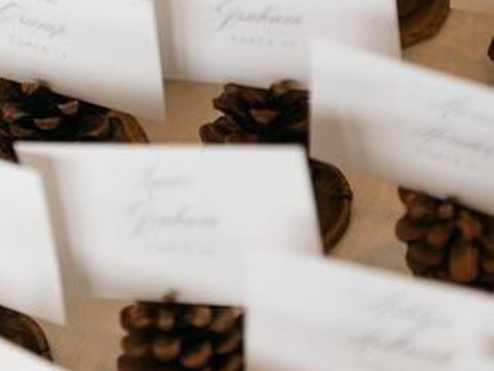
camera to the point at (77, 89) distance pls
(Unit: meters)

0.729 m

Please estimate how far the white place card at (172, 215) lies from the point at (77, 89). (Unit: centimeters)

7.8 cm

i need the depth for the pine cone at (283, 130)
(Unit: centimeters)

71.4 cm

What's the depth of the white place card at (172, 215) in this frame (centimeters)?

66.8 cm

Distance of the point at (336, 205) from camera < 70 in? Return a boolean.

True

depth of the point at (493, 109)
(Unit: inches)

26.1 in

